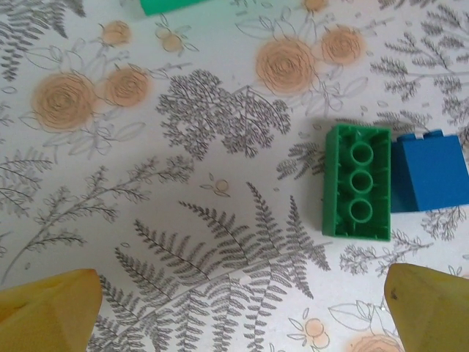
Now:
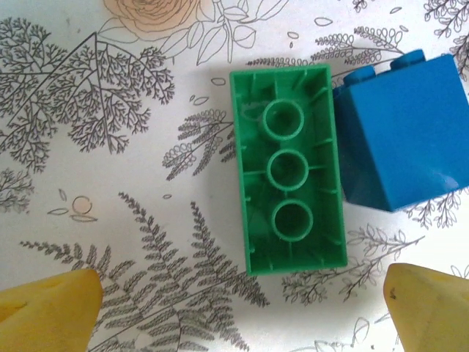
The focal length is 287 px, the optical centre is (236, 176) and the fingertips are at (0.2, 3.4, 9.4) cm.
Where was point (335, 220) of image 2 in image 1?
[385, 214]
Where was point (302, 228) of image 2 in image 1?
[365, 216]
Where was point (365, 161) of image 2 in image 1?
[405, 184]
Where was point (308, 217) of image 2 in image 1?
[370, 210]
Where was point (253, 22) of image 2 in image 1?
[341, 97]
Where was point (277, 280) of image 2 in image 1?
[337, 254]
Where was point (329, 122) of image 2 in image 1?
[387, 159]
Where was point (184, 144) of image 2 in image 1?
[291, 160]
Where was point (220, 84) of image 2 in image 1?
[318, 129]
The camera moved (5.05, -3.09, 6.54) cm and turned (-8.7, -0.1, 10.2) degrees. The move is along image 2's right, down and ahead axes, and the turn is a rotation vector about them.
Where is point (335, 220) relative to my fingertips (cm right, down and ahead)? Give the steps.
Match in image 1: (385, 214)
Lens distortion: small
With the camera's turn undone = (385, 214) rotated by (8.7, 0.1, -10.2) degrees = (386, 143)
Parallax in y = 143 − 220 = -77 px
Pixels from centre = 143 − 176 = -33 px
Depth = (focal length × move down − pixels from centre × move ahead) / parallax = (287 × (-3.09) − (-33) × 6.54) / (-77) = (-886.83 − (-215.82)) / (-77) = -671.01 / (-77) = 8.7 cm
Right of the camera = (x − centre x) × depth / focal length = (335 − 236) × 8.7 / 287 = 3.0 cm
Down from the camera = (y − centre y) × depth / focal length = (220 − 176) × 8.7 / 287 = 1.3 cm
Offset = (right, down, depth) − fingertips = (3.0, 1.3, 8.7) − (0.2, 3.4, 9.4) = (2.8, -2.1, -0.7) cm
Would closing now pinch that exact spot? no
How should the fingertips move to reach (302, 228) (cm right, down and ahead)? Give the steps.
Match in image 1: (365, 216)
Lens distortion: small
With the camera's turn undone = (365, 216) rotated by (8.7, 0.1, -10.2) degrees = (366, 149)
Parallax in y = 149 − 228 = -79 px
Pixels from centre = 149 − 176 = -27 px
Depth = (focal length × move down − pixels from centre × move ahead) / parallax = (287 × (-3.09) − (-27) × 6.54) / (-79) = (-886.83 − (-176.58)) / (-79) = -710.25 / (-79) = 9.0 cm
Right of the camera = (x − centre x) × depth / focal length = (302 − 236) × 9.0 / 287 = 2.1 cm
Down from the camera = (y − centre y) × depth / focal length = (228 − 176) × 9.0 / 287 = 1.6 cm
Offset = (right, down, depth) − fingertips = (2.1, 1.6, 9.0) − (0.2, 3.4, 9.4) = (1.9, -1.8, -0.4) cm
Would closing now pinch that exact spot? maybe
